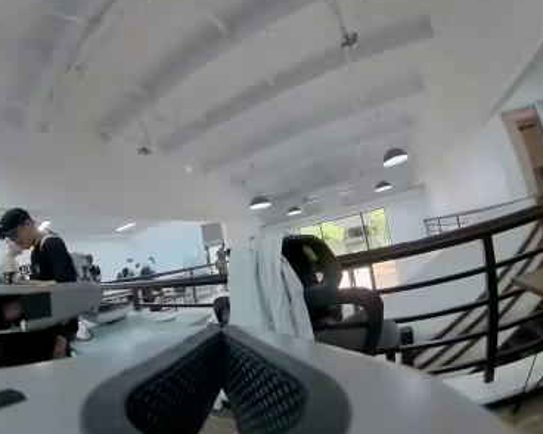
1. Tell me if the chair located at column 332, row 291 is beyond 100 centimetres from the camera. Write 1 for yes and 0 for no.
0
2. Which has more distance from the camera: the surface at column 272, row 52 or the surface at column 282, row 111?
the surface at column 282, row 111
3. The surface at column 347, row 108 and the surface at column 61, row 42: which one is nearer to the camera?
the surface at column 61, row 42
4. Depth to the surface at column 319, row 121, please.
roughly 438 centimetres
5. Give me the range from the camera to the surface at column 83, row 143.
roughly 292 centimetres
